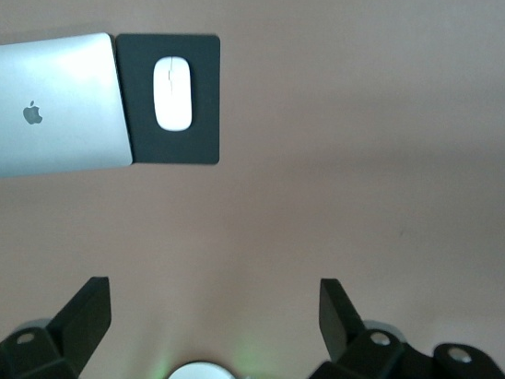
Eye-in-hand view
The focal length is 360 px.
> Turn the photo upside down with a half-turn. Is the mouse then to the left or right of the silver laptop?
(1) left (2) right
1
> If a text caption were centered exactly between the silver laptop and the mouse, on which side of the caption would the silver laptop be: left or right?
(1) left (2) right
1
